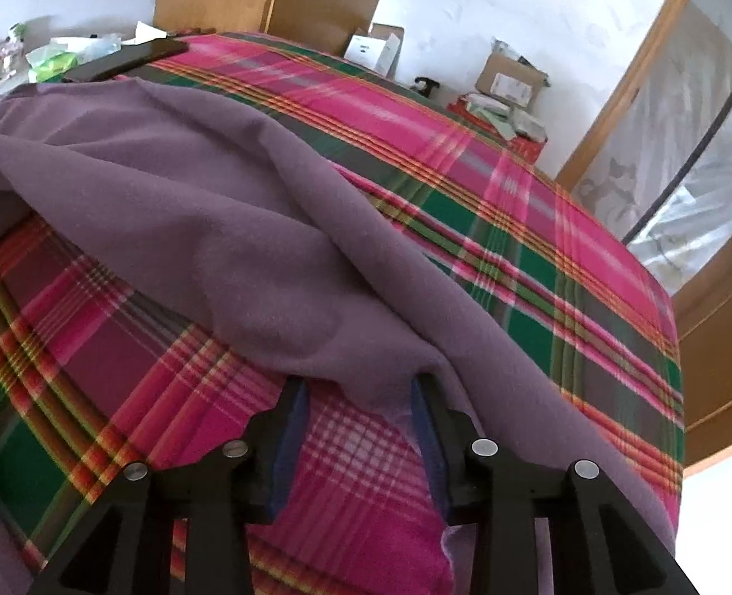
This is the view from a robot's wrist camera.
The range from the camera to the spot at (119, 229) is 4.8 inches.
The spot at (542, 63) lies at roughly 34.6 inches from the camera.
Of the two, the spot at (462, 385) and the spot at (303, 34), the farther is the spot at (303, 34).
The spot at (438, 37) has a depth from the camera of 40.5 inches.
